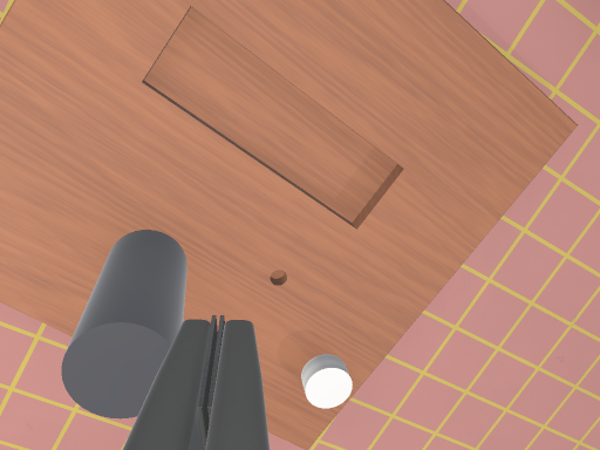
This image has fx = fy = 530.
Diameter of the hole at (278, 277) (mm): 6
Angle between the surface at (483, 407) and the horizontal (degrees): 0
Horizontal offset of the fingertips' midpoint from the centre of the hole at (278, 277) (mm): 30
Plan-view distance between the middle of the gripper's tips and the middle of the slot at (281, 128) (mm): 32
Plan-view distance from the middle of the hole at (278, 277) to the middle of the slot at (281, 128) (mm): 47
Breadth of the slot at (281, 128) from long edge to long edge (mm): 24
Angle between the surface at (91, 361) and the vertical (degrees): 90
